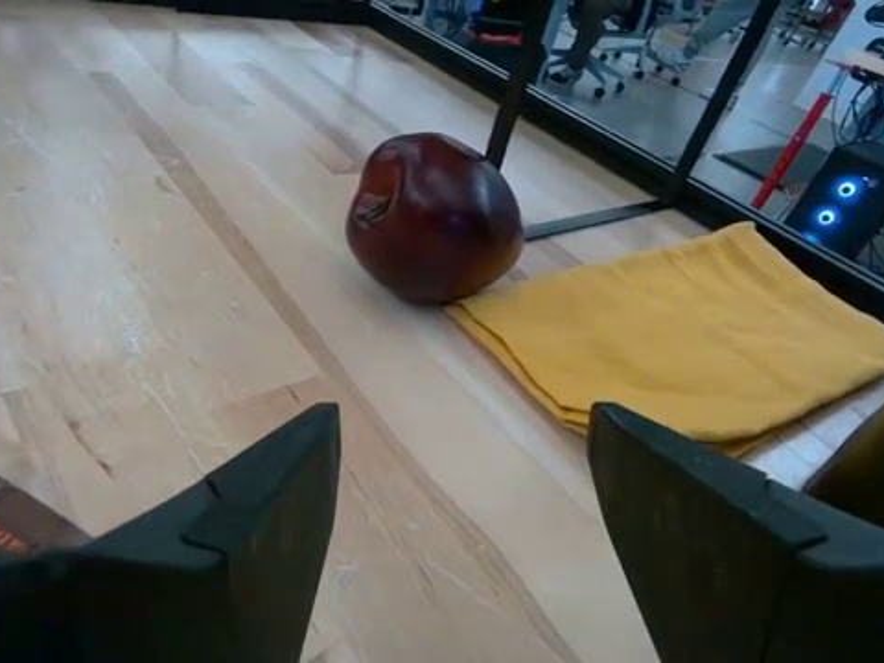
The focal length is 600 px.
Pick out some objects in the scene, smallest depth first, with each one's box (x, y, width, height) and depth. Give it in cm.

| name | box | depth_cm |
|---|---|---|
| dark red apple | [346, 133, 177, 171] | 23.1 |
| office chair | [545, 0, 111, 99] | 379.0 |

